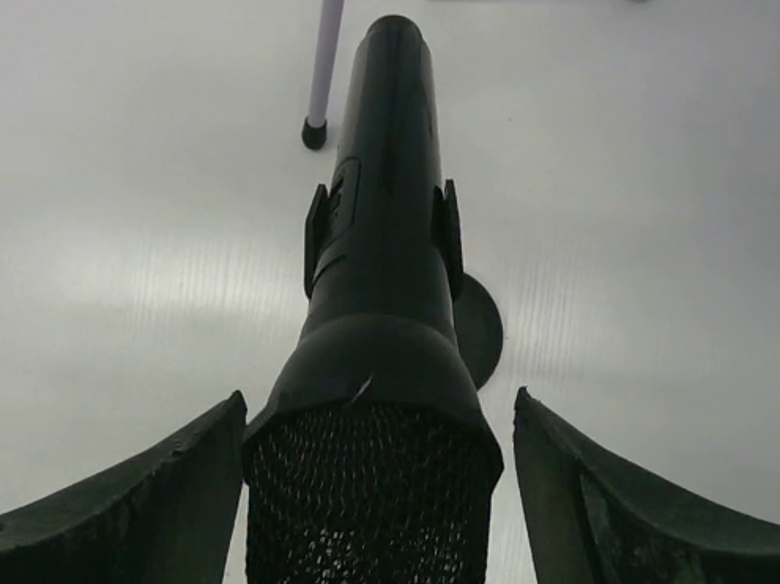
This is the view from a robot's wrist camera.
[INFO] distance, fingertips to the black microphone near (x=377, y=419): 5 centimetres
